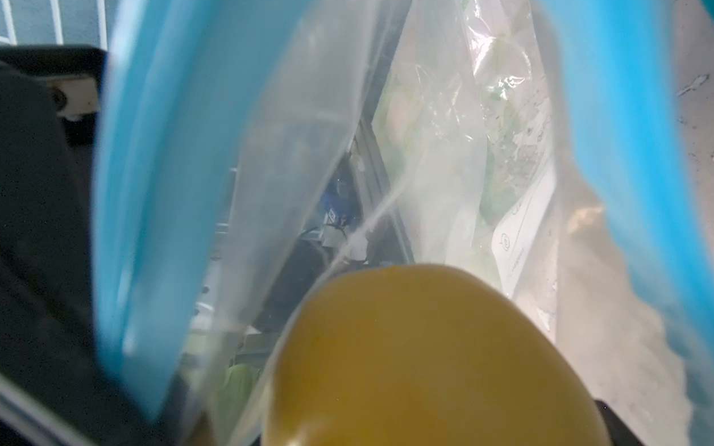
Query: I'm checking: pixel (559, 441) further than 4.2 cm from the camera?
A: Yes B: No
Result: A
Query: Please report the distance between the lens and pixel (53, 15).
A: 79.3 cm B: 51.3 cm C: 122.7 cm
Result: B
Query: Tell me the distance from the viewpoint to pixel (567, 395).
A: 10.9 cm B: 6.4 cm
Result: B
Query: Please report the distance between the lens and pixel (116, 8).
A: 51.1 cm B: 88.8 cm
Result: A
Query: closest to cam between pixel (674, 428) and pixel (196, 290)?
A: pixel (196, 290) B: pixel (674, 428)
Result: A
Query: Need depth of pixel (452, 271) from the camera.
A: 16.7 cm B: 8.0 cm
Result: B
